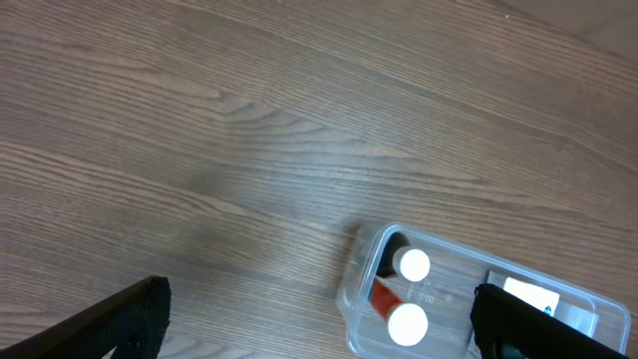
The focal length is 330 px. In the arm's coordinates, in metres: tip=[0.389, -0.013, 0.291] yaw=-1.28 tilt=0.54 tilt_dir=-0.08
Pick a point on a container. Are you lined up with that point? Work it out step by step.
Container: pixel (464, 267)
Spot straight below the gripper: (266, 220)
Error right in the image: about 0.265 m
Error up in the image: about -0.067 m
Image right, in the arm's axes = (cos(yaw), sin(yaw)) = (cos(-1.28), sin(-1.28)) = (0.287, -0.958)
Image up, in the arm's axes = (-sin(yaw), cos(yaw)) = (0.958, 0.287)
Move = error right * image right + error up * image up = 0.265 * (0.287, -0.958) + (-0.067) * (0.958, 0.287) = (0.012, -0.273) m
Target = tip + move = (0.389, -0.013) + (0.012, -0.273) = (0.401, -0.286) m
Length of the move = sqrt(0.012^2 + (-0.273)^2) = 0.273 m
Lined up (within 0.02 m)? 0.273 >= 0.02, so no
